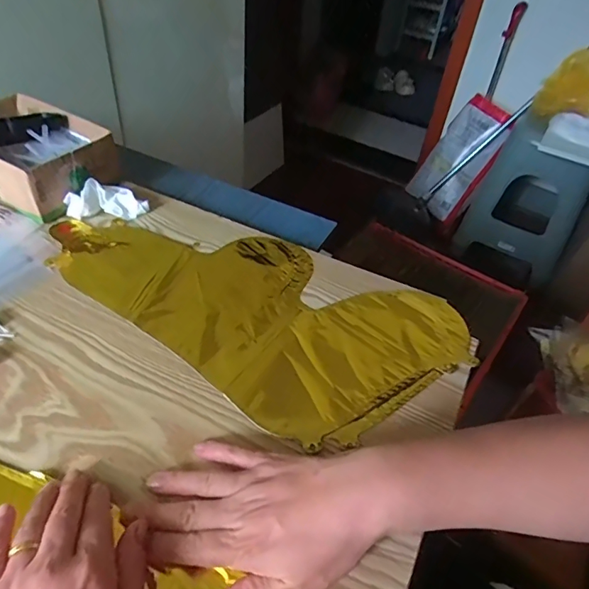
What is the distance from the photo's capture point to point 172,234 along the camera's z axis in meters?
0.57

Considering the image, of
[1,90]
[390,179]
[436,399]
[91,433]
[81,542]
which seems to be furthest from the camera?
[390,179]

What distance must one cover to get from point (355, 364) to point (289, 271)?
14.5cm

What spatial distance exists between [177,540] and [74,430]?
13.1 centimetres

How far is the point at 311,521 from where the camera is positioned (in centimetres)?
28.5

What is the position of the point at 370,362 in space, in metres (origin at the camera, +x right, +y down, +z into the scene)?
(0.072, 0.065, 0.440)

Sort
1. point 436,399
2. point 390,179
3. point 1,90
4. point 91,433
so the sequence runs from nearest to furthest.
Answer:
point 91,433 → point 436,399 → point 1,90 → point 390,179

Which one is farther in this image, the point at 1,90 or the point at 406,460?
the point at 1,90

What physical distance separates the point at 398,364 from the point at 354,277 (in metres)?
0.13

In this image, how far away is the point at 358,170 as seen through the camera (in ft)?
6.90

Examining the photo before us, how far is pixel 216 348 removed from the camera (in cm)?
43.9

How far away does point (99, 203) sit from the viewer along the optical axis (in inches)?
22.38

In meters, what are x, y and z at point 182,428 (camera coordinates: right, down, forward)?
(-0.092, 0.109, 0.380)

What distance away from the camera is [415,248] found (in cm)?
103.8

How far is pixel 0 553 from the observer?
10.74 inches

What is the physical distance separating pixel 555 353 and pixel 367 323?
0.55m

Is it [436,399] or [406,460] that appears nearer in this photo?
[406,460]

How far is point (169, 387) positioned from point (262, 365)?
3.32 inches

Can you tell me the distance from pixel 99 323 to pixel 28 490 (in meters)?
0.16

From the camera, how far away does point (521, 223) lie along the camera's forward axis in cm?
197.6

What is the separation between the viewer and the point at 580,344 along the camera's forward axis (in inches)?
33.57

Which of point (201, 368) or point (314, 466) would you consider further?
point (201, 368)

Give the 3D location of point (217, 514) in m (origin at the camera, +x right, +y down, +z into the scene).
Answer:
(-0.051, 0.144, 0.307)
